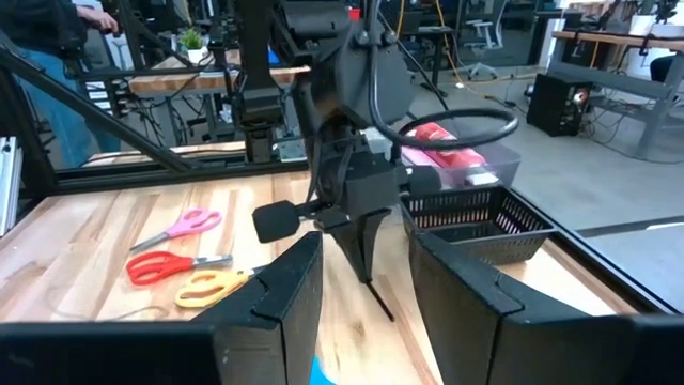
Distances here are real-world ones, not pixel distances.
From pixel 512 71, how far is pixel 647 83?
249.6cm

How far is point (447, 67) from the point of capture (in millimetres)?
4971

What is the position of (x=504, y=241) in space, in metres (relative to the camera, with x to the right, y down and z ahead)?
(0.178, 0.056, 0.378)

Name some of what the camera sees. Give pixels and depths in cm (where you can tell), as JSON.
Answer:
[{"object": "brush", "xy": [381, 302], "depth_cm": 36.5}, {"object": "black mesh tray", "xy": [469, 218]}]

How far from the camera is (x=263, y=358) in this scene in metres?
0.052

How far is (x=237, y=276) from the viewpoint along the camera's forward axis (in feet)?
1.300

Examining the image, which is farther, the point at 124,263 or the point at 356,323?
the point at 124,263

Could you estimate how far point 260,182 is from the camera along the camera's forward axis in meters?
0.618

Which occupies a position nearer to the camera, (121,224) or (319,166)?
(319,166)

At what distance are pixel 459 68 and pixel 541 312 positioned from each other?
18.177 feet

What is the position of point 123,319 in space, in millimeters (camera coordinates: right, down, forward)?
(-223, 132, 351)

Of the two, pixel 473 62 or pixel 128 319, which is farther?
pixel 473 62

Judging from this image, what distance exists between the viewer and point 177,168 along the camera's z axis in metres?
0.612

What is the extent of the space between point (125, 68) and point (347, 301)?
169.4cm

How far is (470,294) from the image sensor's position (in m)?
0.073

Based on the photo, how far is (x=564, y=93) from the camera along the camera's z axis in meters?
3.110

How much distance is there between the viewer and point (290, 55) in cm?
30.7

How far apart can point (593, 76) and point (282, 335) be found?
13.044 ft
